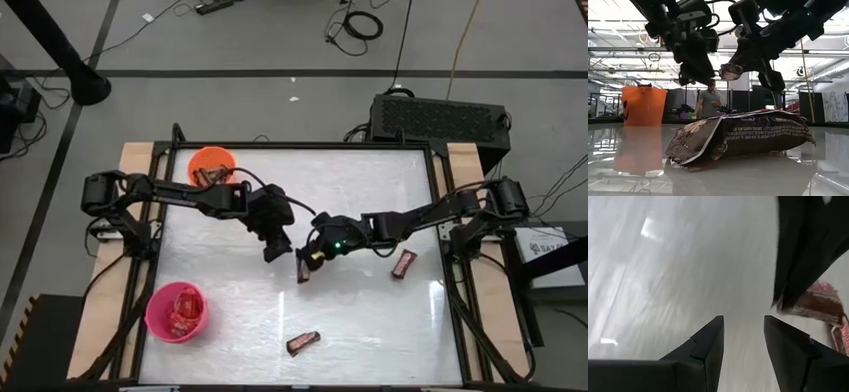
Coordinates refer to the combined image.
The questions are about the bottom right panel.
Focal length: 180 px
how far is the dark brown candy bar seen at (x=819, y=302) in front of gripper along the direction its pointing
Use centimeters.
2.1
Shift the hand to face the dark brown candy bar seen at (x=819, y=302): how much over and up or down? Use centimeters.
5.6 to the right, then 0.8 up
